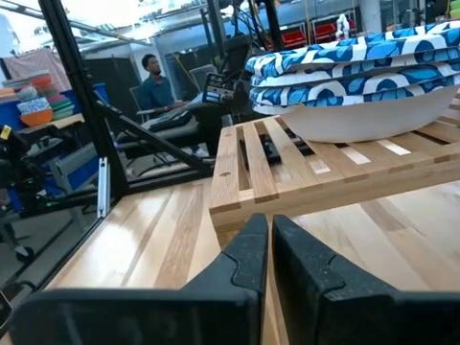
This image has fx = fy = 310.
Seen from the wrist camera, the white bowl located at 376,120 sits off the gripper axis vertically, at 1.6 centimetres up.
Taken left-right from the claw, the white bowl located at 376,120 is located 8.1 centimetres right.
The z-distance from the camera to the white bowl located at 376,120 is 21.2 centimetres.
